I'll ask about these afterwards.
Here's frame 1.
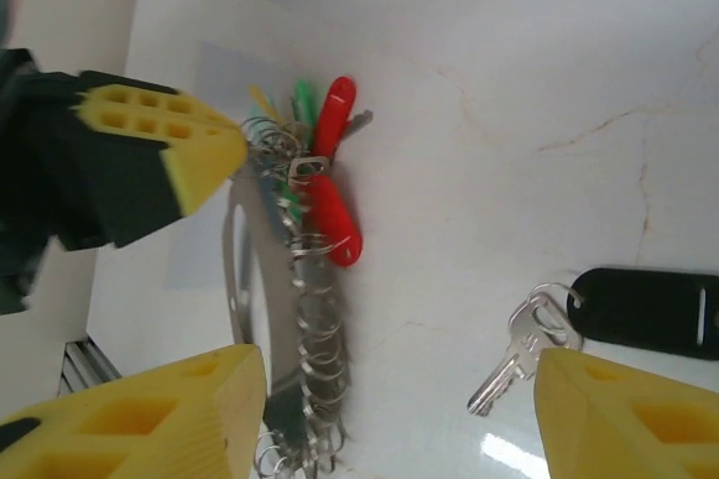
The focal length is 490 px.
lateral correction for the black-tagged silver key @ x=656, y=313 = right by 6.9 centimeters
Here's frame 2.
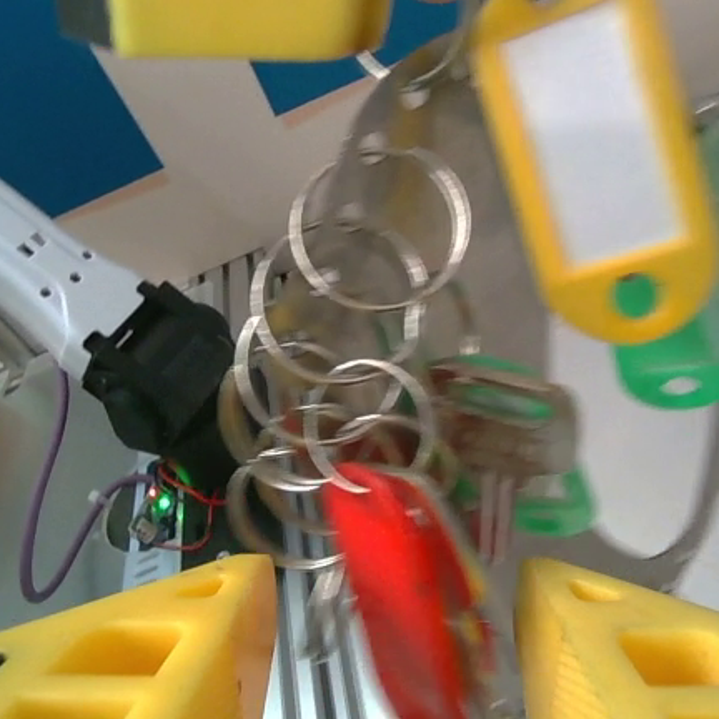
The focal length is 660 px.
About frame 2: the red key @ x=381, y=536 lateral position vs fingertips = left by 0.2 centimeters
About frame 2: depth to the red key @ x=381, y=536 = 8.7 centimeters
